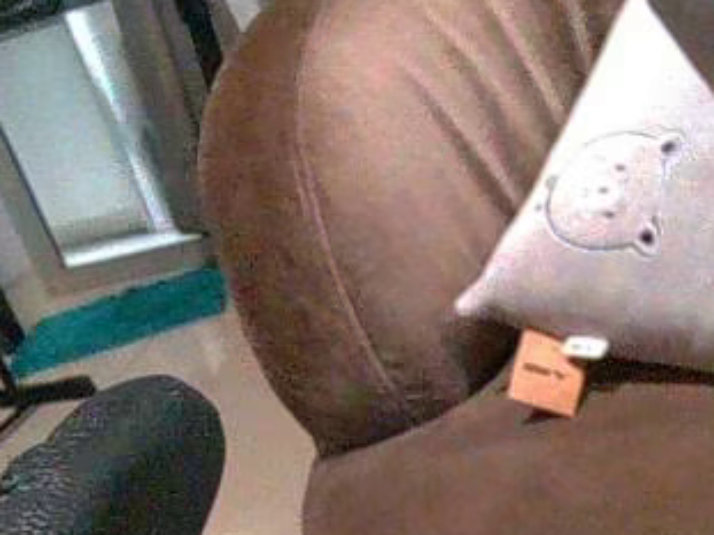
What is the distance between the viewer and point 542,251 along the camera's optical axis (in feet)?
1.918

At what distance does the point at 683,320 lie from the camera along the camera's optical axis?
1.760 ft

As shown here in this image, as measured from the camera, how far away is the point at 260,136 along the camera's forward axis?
648 mm

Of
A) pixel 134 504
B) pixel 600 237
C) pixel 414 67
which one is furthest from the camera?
pixel 414 67

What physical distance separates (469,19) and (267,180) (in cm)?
23.5

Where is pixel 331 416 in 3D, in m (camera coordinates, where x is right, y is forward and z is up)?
(-0.017, 0.661, -0.107)

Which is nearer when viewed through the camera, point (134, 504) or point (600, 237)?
point (134, 504)

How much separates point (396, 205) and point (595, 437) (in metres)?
0.215

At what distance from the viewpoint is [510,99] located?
2.466ft

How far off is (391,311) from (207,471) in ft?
1.794

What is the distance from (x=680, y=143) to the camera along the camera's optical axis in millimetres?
553

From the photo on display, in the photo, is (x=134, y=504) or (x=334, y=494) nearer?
(x=134, y=504)

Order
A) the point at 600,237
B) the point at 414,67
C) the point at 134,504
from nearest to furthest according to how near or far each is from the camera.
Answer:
the point at 134,504 < the point at 600,237 < the point at 414,67

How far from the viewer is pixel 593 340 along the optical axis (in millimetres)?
583

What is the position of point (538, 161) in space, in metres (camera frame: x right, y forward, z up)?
(0.147, 0.751, 0.083)

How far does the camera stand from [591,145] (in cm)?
59.2

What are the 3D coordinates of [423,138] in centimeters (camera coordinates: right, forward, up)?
(5.1, 69.6, 9.3)

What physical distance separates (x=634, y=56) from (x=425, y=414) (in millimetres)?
282

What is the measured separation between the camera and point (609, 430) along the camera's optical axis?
548 millimetres

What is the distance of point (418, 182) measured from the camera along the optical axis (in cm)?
67.8

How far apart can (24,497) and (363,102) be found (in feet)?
2.026

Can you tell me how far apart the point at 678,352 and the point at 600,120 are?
0.158 m

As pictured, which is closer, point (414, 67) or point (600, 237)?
point (600, 237)
